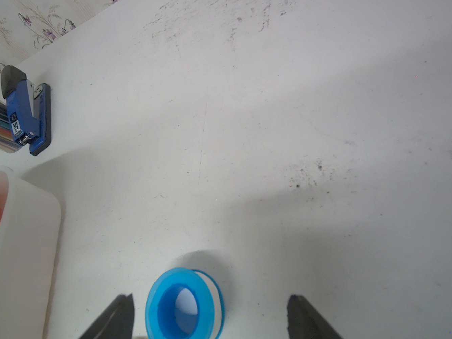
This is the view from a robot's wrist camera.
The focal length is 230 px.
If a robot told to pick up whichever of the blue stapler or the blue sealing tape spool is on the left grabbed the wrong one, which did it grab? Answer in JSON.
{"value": "the blue sealing tape spool"}
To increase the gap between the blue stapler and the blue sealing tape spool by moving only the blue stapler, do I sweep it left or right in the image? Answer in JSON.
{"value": "left"}
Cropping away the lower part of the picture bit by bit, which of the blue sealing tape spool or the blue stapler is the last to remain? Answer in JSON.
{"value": "the blue stapler"}
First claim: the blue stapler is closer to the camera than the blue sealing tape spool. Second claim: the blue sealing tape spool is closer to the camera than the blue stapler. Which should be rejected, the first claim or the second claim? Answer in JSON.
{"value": "the first claim"}
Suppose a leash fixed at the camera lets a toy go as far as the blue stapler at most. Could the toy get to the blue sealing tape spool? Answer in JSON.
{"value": "yes"}
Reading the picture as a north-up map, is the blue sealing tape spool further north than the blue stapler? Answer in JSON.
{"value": "no"}
